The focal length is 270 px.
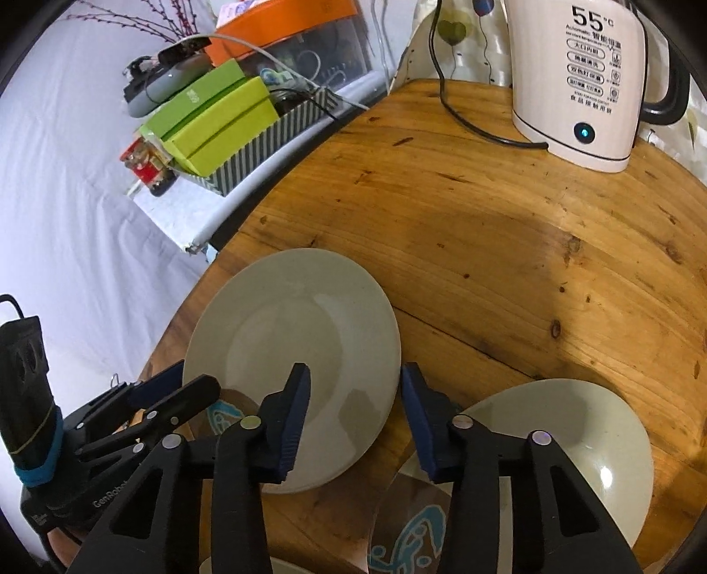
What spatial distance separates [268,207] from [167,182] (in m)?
0.377

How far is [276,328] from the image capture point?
16.8cm

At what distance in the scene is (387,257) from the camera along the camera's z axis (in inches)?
6.89

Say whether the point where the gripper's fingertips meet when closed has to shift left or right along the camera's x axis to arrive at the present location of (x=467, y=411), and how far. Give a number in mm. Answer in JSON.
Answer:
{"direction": "right", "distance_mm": 48}

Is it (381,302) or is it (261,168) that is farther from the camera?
(261,168)

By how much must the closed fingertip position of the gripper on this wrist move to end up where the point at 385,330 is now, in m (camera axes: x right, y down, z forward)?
(0.015, -0.022, 0.002)

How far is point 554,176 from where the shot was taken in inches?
6.41

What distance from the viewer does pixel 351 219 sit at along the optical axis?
20.2 cm

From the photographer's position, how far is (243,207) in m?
0.323

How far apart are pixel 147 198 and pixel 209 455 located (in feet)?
2.240

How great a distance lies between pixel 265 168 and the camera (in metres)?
0.314

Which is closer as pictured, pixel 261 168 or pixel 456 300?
pixel 456 300

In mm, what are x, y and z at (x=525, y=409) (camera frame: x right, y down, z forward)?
(75, 47, 94)

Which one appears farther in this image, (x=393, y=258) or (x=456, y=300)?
(x=393, y=258)

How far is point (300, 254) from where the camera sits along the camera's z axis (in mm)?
175

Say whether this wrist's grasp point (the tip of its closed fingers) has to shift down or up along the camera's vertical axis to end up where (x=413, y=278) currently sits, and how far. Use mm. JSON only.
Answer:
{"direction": "up", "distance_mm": 49}

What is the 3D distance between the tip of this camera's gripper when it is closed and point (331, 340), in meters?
0.028

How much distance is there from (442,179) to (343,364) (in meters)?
0.160

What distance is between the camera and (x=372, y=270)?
174 mm

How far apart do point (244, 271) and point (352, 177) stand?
127 millimetres

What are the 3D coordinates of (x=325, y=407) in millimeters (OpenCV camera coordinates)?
(-14, 55, 132)

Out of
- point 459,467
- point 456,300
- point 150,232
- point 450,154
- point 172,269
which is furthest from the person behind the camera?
point 172,269

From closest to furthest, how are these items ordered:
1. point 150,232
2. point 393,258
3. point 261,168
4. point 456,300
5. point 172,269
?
point 456,300 < point 393,258 < point 261,168 < point 150,232 < point 172,269

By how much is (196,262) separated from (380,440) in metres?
1.103

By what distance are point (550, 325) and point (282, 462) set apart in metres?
0.144

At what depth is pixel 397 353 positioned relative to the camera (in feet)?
0.403

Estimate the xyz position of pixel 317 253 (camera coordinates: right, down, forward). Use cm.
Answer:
(-2.2, -3.0, 17.0)
